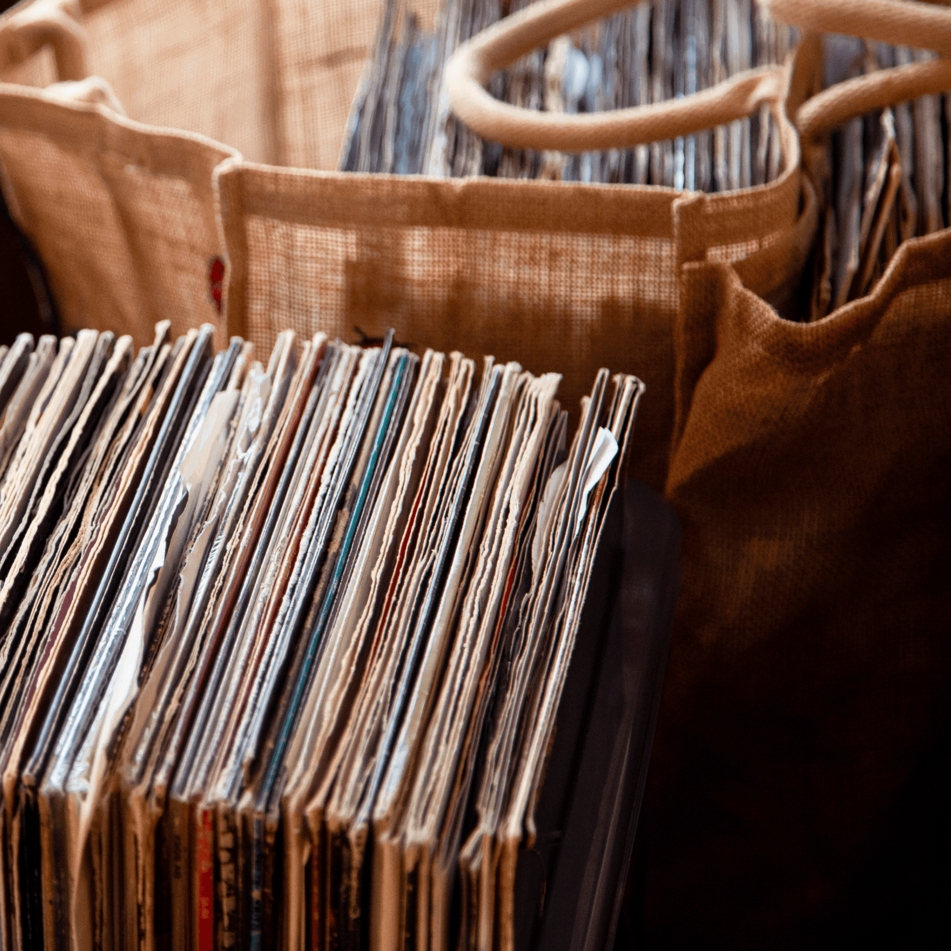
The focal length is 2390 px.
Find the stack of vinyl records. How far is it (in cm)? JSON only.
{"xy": [571, 83], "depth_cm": 124.0}
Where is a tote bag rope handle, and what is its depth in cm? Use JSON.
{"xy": [603, 4], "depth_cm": 119.4}
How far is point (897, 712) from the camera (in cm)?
118.2
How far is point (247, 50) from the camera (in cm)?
137.2
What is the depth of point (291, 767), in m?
0.84
